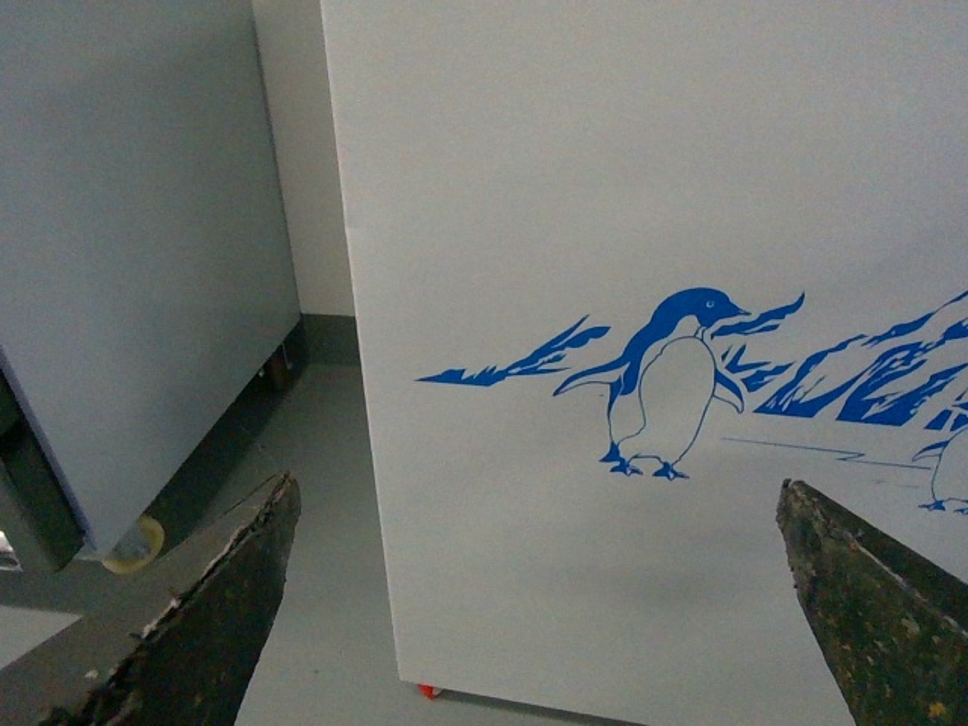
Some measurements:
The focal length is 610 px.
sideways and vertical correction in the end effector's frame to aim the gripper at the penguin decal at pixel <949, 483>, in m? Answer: right 0.255 and down 0.155
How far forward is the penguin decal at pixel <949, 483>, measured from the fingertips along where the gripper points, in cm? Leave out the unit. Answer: 18.4
